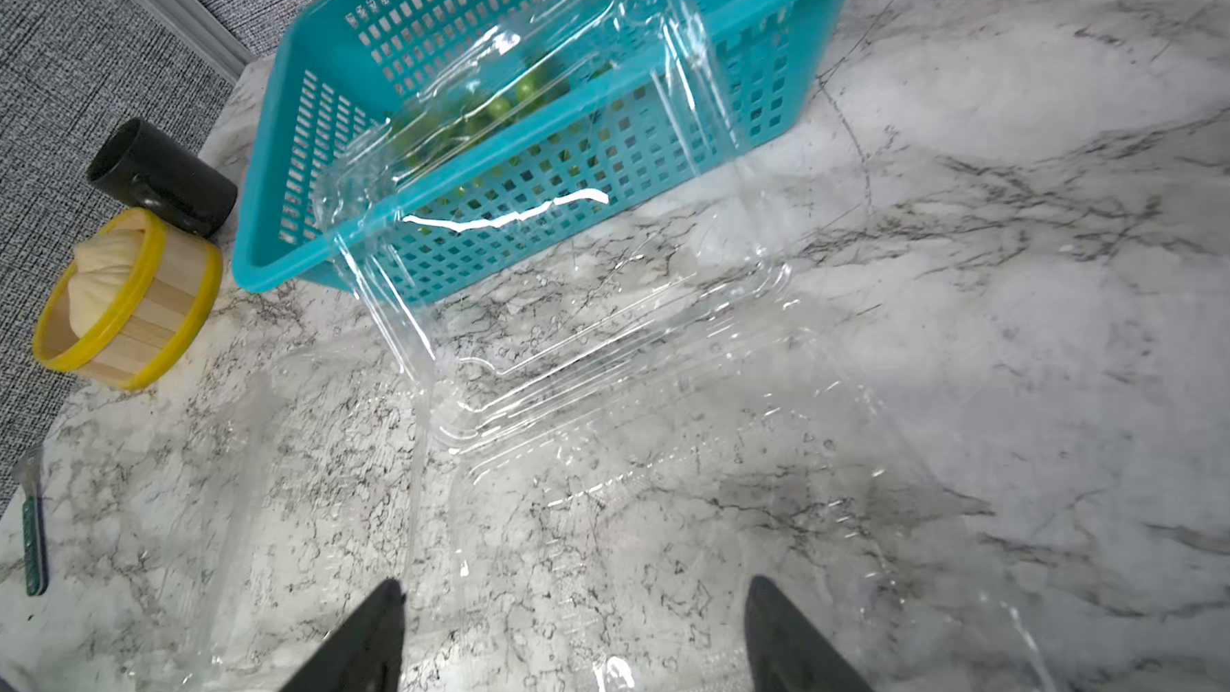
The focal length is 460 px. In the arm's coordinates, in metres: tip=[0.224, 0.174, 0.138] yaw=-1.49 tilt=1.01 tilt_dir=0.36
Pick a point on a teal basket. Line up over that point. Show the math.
Teal basket: at (414, 5)
Spot straight below the gripper: (697, 610)
Error right in the image ~ -0.155 m
Error up in the image ~ 0.388 m
Image right, in the arm's axes = (cos(yaw), sin(yaw)) = (cos(-1.49), sin(-1.49)) = (0.081, -0.997)
Image up, in the arm's axes = (-sin(yaw), cos(yaw)) = (0.997, 0.081)
Move = error right * image right + error up * image up = -0.155 * (0.081, -0.997) + 0.388 * (0.997, 0.081) = (0.374, 0.186) m
Target = tip + move = (0.224, 0.174) + (0.374, 0.186) = (0.598, 0.360) m
Distance to move = sqrt(0.374**2 + 0.186**2) = 0.418 m
Lined up before moving (within 0.02 m)? 0.418 >= 0.02, so no
